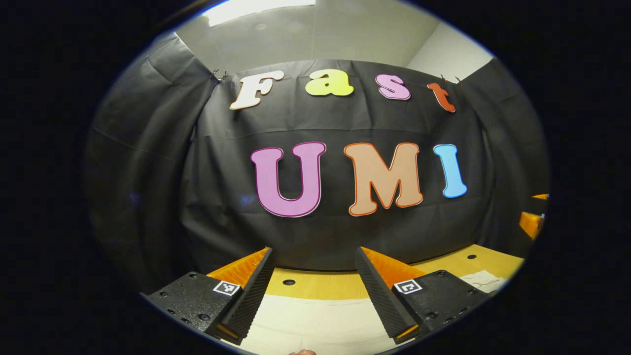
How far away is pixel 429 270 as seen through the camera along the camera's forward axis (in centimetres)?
44.5

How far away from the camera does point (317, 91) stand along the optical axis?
717mm

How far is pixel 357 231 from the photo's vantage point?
2.132ft

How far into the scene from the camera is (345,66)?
0.73m

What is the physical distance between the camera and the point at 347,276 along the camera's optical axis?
1.921 ft

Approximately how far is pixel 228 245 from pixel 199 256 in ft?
0.94

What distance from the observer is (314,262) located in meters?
0.67

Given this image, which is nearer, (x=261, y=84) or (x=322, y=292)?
(x=322, y=292)

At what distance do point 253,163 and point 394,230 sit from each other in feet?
2.44

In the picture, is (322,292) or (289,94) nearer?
(322,292)

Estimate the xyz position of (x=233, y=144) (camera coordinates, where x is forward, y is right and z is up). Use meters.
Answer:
(0.706, -0.406, 0.204)

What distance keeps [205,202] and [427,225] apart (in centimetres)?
114.1

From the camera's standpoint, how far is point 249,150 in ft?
2.30

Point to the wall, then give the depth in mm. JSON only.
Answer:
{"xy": [315, 236], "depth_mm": 669}

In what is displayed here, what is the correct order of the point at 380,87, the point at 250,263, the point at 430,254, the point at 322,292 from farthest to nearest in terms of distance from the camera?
the point at 380,87, the point at 430,254, the point at 322,292, the point at 250,263

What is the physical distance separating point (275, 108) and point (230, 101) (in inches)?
12.57

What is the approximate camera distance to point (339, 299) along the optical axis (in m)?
0.40

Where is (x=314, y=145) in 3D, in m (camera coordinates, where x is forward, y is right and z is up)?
(0.683, 0.000, 0.174)
